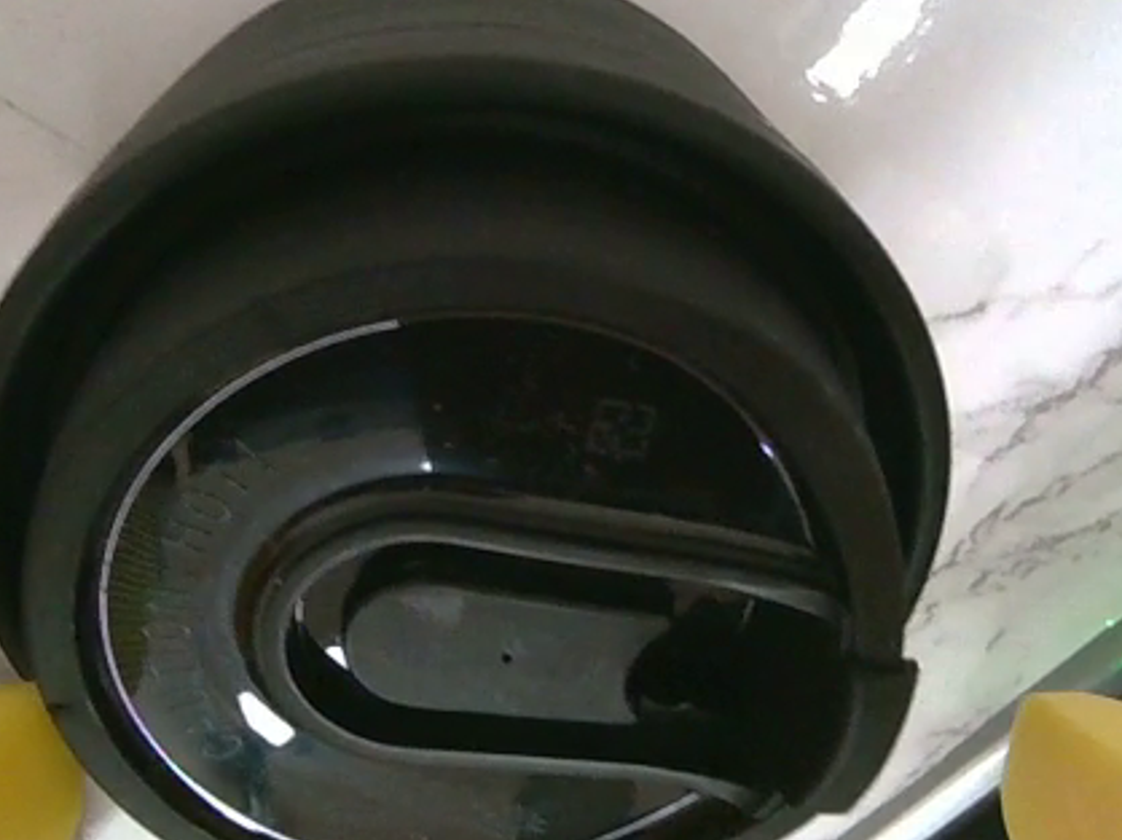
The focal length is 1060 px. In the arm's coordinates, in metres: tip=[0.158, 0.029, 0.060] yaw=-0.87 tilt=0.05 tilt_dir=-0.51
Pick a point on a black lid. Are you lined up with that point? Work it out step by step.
Black lid: pixel (460, 570)
Where the gripper would land: (541, 735)
Error right in the picture ~ -0.007 m
Error up in the picture ~ 0.020 m
Picture right, in the arm's axes = (cos(yaw), sin(yaw)) = (cos(-0.87), sin(-0.87)) = (0.645, -0.764)
Picture up, in the arm's axes = (-sin(yaw), cos(yaw)) = (0.764, 0.645)
Move = error right * picture right + error up * picture up = -0.007 * (0.645, -0.764) + 0.020 * (0.764, 0.645) = (0.011, 0.018) m
Goal = tip + move = (0.158, 0.029) + (0.011, 0.018) = (0.169, 0.047) m
Distance to move = sqrt(0.011**2 + 0.018**2) = 0.021 m
Lined up (within 0.02 m)? 0.021 >= 0.02, so no
